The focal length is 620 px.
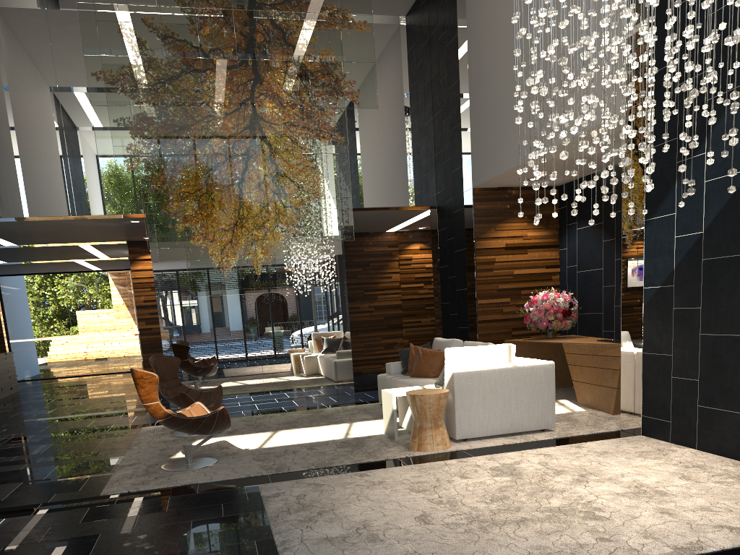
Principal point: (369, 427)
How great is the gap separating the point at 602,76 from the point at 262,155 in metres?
5.25

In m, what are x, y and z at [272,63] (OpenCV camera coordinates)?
(-1.25, -4.65, 7.97)

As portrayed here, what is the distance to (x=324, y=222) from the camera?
8.45m

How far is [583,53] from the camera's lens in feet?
11.2

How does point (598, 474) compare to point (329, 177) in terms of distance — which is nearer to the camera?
point (598, 474)

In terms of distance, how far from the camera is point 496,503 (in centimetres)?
398

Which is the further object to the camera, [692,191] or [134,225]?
[134,225]

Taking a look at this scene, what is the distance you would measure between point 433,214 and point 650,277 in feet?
17.4

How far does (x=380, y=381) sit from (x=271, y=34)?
4.61 meters

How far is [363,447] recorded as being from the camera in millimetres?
5852

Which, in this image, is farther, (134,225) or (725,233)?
(134,225)

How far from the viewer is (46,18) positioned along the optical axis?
26.5ft

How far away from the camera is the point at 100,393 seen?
12.4 metres

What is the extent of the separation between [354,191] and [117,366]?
10.8 meters

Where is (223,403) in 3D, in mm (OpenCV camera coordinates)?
(-2212, -357, 9417)

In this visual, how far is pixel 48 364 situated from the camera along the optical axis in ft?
55.9

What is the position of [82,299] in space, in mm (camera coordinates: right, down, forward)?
(-7843, -3477, 16971)

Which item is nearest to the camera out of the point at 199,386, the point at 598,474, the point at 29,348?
the point at 598,474

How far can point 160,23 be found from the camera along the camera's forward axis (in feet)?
24.9

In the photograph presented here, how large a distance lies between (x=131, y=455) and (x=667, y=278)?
5.15m

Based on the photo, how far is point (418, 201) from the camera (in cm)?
965

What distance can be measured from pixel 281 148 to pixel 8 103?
359 cm

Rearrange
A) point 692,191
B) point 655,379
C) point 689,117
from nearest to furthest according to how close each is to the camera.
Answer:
1. point 692,191
2. point 689,117
3. point 655,379
